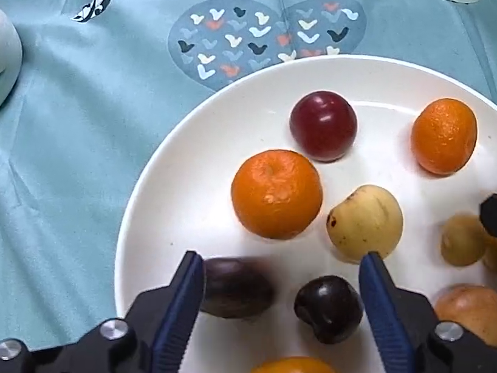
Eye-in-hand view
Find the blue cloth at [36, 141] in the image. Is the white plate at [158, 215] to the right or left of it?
right
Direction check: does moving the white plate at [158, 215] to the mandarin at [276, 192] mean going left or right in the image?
right
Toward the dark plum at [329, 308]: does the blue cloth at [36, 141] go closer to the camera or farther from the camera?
closer
